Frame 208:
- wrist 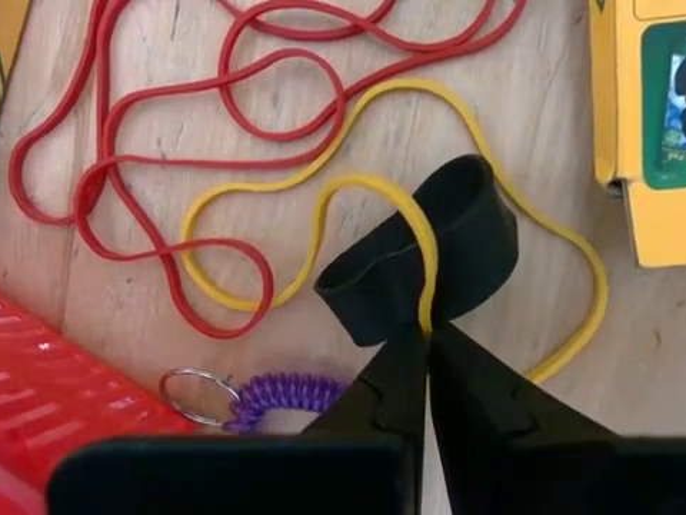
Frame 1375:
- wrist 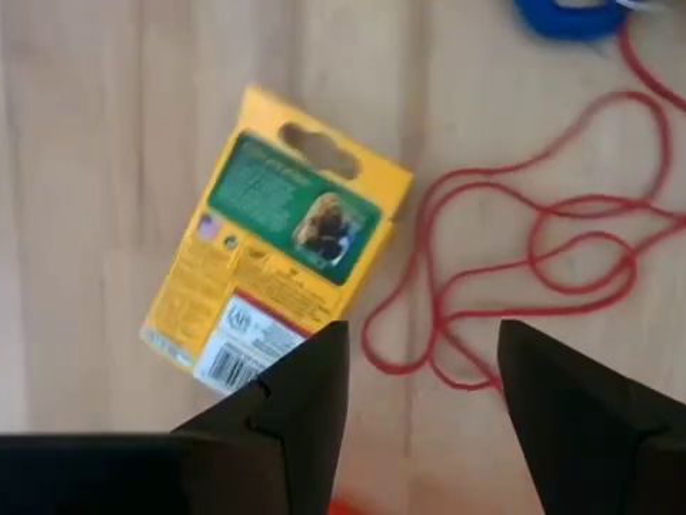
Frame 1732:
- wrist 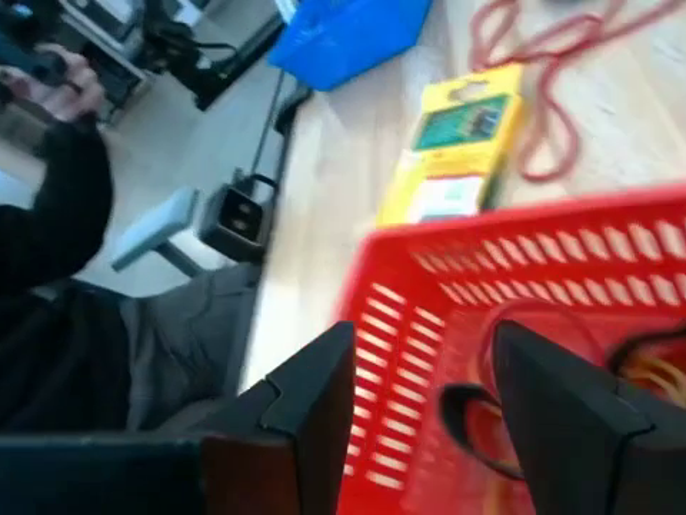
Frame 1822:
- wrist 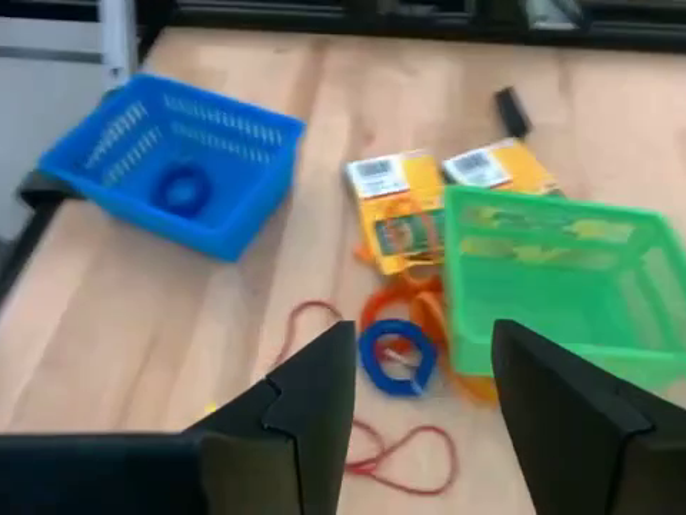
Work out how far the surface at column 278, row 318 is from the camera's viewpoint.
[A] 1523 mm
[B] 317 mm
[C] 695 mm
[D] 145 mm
[B]
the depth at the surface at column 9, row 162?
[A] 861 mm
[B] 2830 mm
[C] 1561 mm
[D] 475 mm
[C]
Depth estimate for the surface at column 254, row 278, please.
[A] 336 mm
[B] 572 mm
[A]
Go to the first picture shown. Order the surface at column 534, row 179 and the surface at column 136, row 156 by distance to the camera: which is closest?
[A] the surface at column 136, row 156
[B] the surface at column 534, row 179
[B]
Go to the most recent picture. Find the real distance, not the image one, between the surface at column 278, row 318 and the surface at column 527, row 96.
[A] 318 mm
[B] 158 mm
[A]
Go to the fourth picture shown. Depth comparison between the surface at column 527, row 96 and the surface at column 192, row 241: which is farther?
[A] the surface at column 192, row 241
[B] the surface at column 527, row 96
[B]
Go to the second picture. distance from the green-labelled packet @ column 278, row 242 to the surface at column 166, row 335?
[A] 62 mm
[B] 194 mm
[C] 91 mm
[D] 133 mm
[A]
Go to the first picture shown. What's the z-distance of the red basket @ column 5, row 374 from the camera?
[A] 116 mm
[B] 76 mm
[A]
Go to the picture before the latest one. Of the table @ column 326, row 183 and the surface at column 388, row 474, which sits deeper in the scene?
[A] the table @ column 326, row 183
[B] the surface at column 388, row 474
[A]
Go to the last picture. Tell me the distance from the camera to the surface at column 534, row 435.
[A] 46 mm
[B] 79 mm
[B]
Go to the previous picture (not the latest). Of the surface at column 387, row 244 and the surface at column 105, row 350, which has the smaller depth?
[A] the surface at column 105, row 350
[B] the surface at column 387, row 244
[B]
